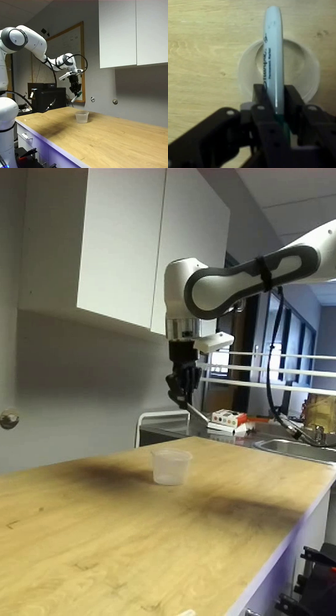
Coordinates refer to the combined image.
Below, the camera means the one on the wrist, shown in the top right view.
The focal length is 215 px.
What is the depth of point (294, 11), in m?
0.332
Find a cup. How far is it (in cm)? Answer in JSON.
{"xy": [307, 76], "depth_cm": 33.6}
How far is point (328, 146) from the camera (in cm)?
9.0
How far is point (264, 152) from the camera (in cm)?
8.5
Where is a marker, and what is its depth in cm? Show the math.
Pixel: (274, 52)
Edge pixels: (263, 74), (283, 72)
Size in pixels = √((283 - 263)² + (74 - 72)²) = 20 px
Real size ≈ 1.5 cm
Depth = focal length × real size / size in pixels = 215 × 1.5 / 20 = 16.1 cm
